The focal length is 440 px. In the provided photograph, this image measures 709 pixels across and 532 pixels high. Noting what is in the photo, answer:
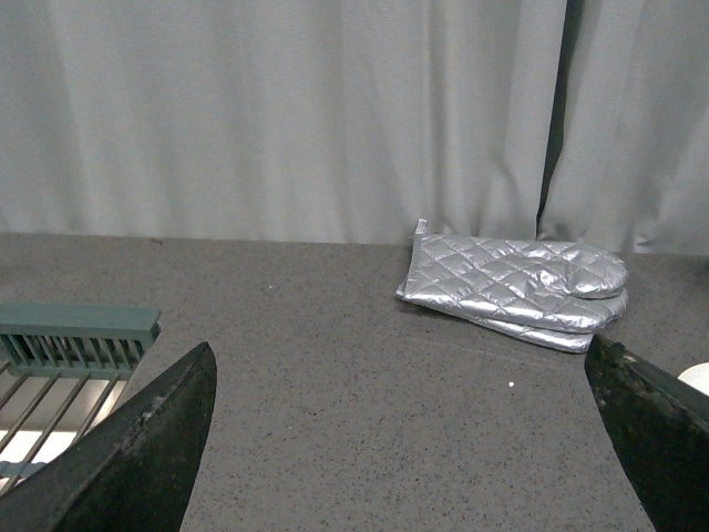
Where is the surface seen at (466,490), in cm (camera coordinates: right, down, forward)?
(8.6, 16.6, 33.6)

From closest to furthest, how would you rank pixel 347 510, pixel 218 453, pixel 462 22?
pixel 347 510 < pixel 218 453 < pixel 462 22

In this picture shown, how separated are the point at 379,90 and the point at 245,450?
1.325ft

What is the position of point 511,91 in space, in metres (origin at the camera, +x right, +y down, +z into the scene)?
(0.178, -0.205, 0.499)

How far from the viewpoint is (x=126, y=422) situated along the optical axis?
0.234 feet

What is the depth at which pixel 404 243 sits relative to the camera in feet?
2.015

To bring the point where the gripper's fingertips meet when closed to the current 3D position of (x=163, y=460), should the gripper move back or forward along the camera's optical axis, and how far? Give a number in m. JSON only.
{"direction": "back", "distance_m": 0.026}

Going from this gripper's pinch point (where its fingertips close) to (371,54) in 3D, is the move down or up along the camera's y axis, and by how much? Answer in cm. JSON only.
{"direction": "up", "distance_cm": 26.0}

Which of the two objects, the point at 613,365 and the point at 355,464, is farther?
the point at 355,464

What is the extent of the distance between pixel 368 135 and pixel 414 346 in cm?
25.9

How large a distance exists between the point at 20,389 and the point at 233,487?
1.060ft

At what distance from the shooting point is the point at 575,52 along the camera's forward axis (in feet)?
1.562

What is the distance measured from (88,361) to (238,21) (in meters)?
0.416

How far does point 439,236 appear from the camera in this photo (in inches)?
22.26

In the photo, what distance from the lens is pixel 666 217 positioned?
58.3cm

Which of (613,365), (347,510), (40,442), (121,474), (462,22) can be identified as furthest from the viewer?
(462,22)

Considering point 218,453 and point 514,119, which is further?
point 514,119

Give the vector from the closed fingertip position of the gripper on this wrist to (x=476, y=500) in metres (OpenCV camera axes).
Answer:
(0.082, 0.152, 0.227)

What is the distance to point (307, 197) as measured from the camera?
58.3 cm

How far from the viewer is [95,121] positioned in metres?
0.539

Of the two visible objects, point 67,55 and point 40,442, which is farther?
point 67,55

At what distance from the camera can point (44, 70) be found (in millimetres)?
510

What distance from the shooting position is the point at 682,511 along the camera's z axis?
0.241 ft

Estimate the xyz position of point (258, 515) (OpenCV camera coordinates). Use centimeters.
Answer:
(-6.9, 17.6, 31.8)

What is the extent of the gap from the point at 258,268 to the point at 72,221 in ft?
0.920

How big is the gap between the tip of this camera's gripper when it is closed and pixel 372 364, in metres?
0.353

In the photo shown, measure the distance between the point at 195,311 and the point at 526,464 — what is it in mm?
376
